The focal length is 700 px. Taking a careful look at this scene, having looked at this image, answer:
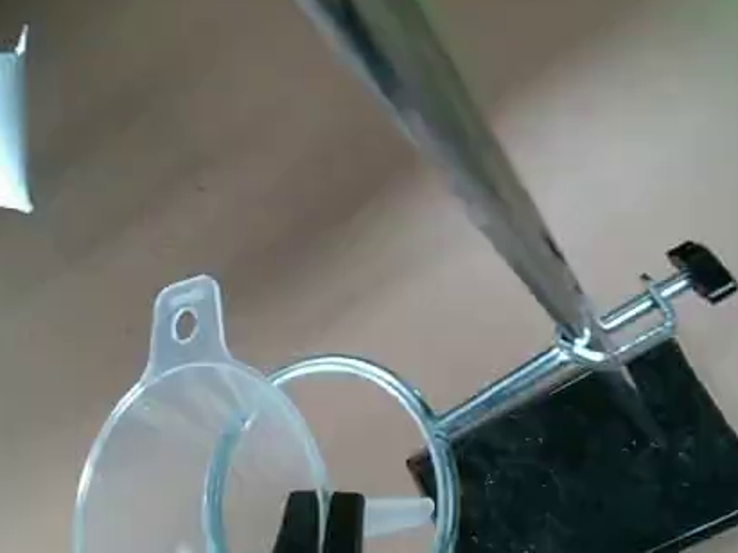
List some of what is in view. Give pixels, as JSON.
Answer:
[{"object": "clear glass funnel", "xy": [189, 447]}, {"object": "wire ring", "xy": [421, 421]}]

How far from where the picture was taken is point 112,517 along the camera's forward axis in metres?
0.18

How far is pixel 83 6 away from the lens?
85.4cm

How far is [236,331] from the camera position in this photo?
619mm

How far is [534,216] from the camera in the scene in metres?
0.10

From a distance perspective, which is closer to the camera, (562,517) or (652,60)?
(562,517)

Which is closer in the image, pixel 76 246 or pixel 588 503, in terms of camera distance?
pixel 588 503

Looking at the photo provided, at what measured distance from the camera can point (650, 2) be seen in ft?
1.81

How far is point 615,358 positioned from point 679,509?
0.32 metres

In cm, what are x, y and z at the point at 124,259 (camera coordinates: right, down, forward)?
(-24.6, -1.7, 69.9)

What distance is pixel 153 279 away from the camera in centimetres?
67.6

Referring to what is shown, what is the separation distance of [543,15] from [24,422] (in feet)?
2.03

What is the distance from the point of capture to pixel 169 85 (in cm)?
74.8

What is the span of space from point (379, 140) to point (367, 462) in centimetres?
27.6

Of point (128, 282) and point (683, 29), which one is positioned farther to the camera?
point (128, 282)

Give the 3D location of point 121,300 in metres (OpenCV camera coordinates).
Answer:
(-0.244, 0.024, 0.684)

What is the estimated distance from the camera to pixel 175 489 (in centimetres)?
18.1

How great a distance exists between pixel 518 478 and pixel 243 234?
33.1cm
